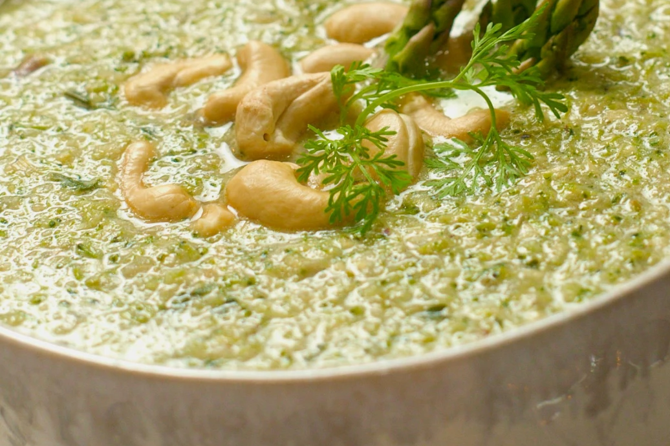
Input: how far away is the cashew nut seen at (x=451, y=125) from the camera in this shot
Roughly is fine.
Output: 44 cm
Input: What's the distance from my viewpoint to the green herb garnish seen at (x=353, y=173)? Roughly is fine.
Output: 42 cm
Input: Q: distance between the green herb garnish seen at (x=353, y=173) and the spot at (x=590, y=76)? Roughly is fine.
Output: 6 cm
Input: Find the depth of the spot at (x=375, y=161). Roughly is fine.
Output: 42 cm
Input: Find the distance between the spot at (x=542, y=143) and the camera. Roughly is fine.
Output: 44 cm
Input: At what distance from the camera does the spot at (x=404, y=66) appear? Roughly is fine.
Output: 46 cm
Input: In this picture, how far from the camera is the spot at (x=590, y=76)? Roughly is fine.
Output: 46 cm
